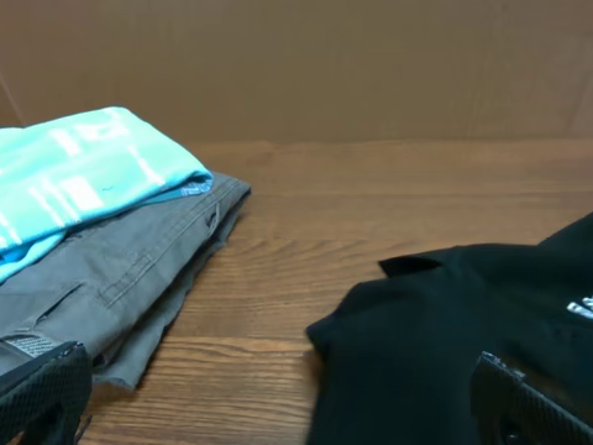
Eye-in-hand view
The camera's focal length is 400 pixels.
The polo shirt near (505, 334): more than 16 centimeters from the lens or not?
Yes.
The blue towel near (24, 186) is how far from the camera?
31.0 centimeters.
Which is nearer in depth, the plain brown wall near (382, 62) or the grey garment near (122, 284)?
The grey garment.
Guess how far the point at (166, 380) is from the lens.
27.1 centimeters.
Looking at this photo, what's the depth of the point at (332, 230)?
41.5 centimeters.
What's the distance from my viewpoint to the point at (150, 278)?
27.6 centimeters.
